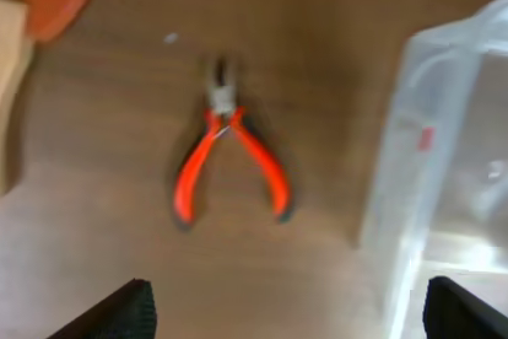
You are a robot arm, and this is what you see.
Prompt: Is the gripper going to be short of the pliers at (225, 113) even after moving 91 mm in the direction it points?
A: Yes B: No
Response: A

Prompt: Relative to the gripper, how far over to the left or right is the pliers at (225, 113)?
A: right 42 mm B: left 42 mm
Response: B

